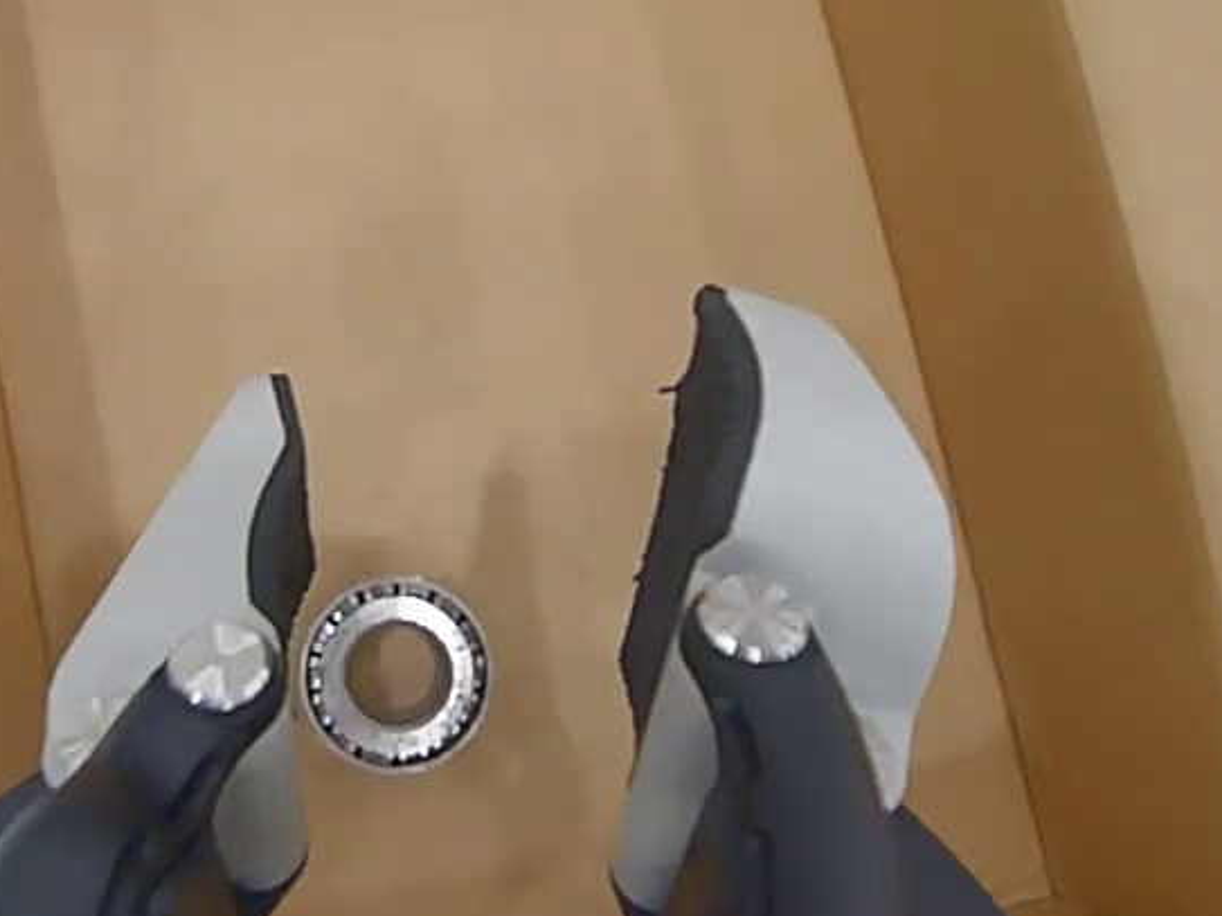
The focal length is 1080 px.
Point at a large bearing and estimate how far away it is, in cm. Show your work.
Position in the image: (392, 604)
Edges: (396, 579), (396, 770)
Size in pixels = 770 − 579 = 191 px
True size ≈ 3.8 cm
Distance = focal length × true size ÷ size in pixels = 1080 × 3.8 ÷ 191 = 21.5 cm
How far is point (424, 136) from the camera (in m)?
0.24
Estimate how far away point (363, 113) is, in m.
0.24
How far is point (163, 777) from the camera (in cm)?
8.0
